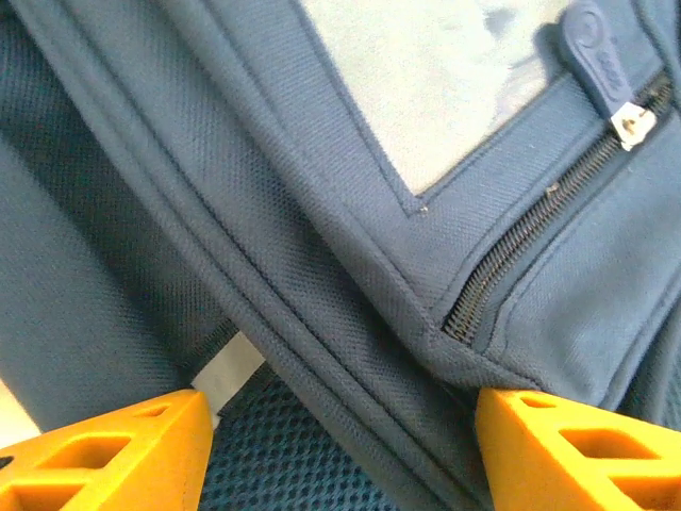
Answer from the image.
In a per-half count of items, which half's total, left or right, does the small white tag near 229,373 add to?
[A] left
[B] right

[A]

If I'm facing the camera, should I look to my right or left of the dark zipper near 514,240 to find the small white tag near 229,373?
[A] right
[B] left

[A]

